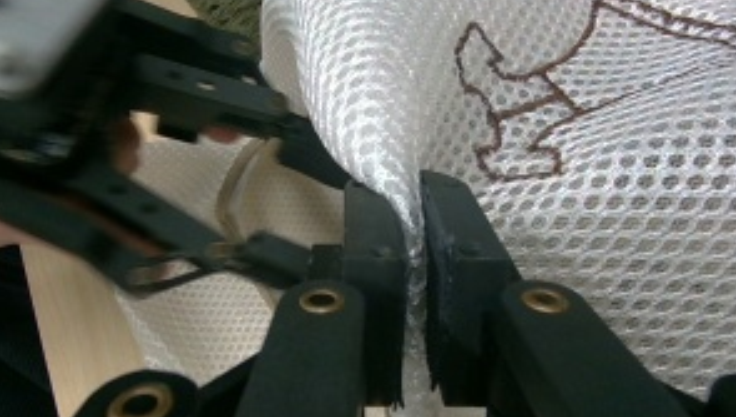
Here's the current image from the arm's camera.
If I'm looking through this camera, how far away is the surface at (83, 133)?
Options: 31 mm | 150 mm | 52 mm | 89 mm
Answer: 150 mm
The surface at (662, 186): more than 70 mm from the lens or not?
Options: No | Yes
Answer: Yes
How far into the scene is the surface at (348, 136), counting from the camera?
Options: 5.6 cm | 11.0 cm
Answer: 11.0 cm
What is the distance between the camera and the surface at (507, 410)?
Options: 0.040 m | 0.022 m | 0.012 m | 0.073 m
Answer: 0.073 m
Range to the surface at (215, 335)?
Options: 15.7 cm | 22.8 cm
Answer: 22.8 cm
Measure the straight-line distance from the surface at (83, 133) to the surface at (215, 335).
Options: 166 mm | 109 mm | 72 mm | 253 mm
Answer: 109 mm
